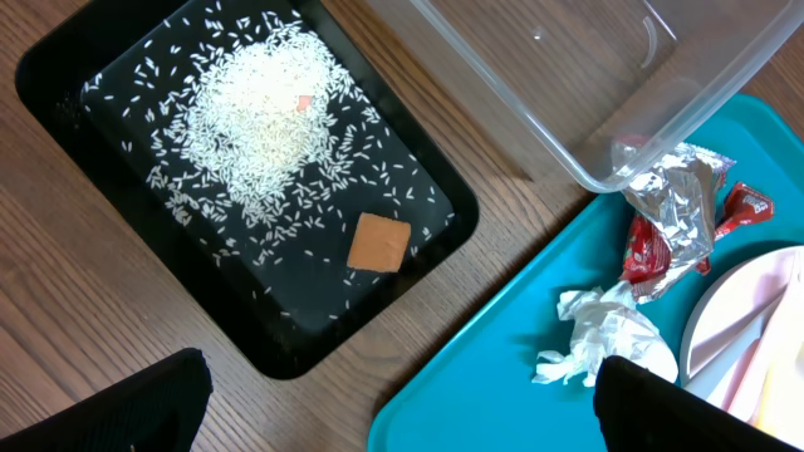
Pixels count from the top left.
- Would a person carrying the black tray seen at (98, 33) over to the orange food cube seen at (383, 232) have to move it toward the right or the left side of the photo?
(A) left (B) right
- B
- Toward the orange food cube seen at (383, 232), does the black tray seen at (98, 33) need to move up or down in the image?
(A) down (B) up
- A
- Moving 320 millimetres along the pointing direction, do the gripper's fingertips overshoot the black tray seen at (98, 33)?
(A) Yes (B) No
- A
